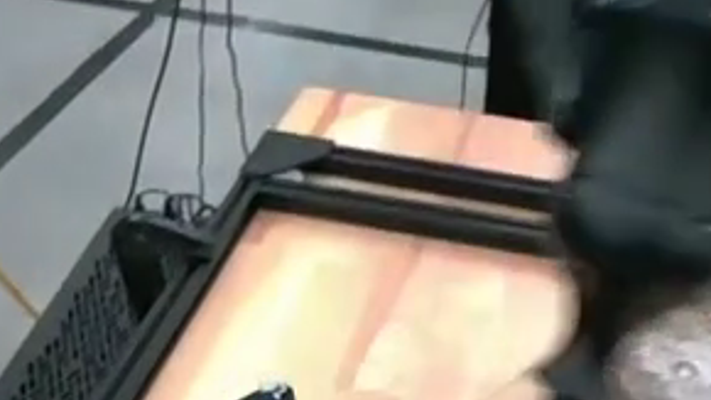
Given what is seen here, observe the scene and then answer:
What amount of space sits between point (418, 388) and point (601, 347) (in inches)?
17.20

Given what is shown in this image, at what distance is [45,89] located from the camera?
243.0 centimetres

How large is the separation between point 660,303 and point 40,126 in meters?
2.376

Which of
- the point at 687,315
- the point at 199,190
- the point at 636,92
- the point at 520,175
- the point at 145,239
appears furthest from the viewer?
the point at 199,190

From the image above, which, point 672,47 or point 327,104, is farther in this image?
point 327,104

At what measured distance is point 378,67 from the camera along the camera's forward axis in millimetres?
2493

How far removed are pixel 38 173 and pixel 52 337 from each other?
130.8 centimetres

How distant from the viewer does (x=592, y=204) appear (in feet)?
0.292

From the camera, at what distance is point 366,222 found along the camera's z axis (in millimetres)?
640

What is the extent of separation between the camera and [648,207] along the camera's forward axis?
0.280 feet

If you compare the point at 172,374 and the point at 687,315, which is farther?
the point at 172,374

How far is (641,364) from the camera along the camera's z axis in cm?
23.2

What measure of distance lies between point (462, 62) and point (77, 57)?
113.9cm

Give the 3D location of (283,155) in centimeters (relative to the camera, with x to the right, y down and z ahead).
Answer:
(-5.6, -3.5, 68.1)

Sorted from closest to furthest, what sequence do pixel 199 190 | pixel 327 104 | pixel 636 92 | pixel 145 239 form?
1. pixel 636 92
2. pixel 145 239
3. pixel 327 104
4. pixel 199 190

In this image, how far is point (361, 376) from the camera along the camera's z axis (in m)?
0.526

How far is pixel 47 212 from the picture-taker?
2.024 metres

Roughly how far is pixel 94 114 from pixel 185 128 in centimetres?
26.2

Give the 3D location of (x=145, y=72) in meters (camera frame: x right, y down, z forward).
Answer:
(-0.592, -0.363, 2.492)

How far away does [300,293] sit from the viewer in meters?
0.589

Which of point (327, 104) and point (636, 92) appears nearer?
point (636, 92)

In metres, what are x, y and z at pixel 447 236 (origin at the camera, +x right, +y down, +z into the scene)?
(0.074, 0.029, 0.625)

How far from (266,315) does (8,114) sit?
198.0 centimetres
